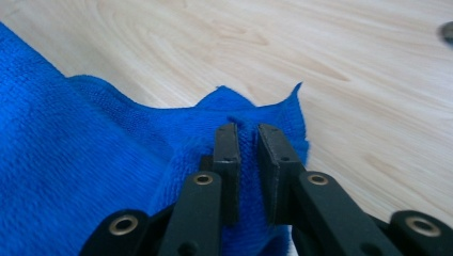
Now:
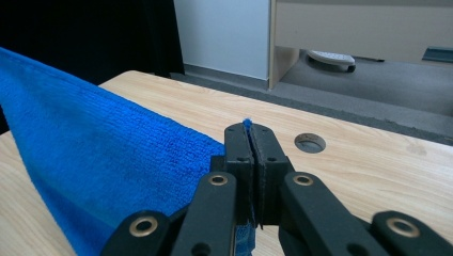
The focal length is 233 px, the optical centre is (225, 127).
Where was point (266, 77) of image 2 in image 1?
out of view
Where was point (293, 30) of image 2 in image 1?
out of view
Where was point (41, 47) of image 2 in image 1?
out of view
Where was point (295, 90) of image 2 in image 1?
out of view
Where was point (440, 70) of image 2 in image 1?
out of view
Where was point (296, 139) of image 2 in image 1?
[442, 30]
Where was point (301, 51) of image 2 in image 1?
out of view
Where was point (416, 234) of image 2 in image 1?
on the gripper
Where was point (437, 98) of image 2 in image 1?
out of view
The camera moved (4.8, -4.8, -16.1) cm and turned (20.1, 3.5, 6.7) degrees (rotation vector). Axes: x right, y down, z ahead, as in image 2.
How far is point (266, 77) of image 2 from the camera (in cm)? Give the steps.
Same point in image 1: out of view, so can't triangulate
Depth: about 163.4 cm
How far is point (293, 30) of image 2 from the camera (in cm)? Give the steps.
Same point in image 1: out of view, so can't triangulate
Depth: about 137.8 cm
